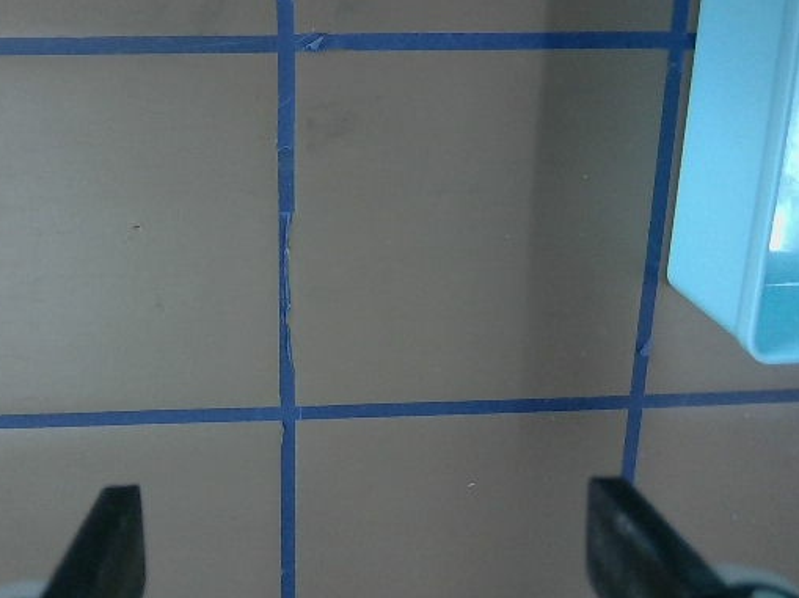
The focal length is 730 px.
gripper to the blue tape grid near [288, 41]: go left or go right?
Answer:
left
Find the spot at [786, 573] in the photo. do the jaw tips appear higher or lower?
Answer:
Higher
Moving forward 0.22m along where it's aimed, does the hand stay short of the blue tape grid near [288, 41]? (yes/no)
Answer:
Yes
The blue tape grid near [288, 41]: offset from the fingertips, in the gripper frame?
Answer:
0.024m left, 0.140m up, 0.288m forward
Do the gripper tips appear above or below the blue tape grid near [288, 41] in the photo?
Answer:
Below
